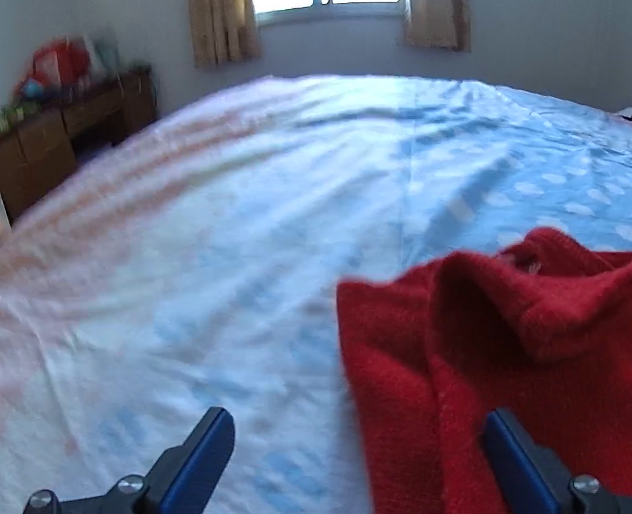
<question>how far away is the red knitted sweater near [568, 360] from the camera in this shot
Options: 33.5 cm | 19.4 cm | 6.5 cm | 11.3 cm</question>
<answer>11.3 cm</answer>
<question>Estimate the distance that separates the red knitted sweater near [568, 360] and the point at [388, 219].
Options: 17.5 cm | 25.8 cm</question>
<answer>17.5 cm</answer>
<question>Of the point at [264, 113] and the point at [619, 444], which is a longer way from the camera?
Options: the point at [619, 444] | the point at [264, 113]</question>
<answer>the point at [264, 113]</answer>
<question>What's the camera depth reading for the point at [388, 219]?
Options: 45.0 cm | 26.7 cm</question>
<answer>26.7 cm</answer>
